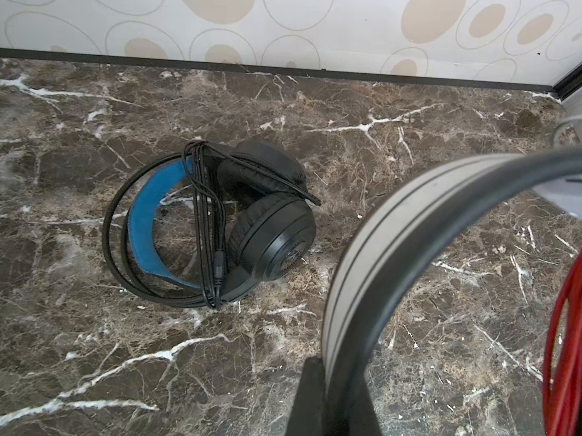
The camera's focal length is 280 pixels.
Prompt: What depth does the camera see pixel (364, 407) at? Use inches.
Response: 2.5 in.

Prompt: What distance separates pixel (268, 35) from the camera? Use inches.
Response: 17.7 in.

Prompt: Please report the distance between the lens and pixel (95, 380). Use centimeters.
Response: 31.1 cm.

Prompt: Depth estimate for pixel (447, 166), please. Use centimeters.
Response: 7.8 cm.

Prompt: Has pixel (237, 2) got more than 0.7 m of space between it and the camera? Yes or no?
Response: No.

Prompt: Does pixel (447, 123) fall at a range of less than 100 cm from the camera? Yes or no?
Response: Yes.

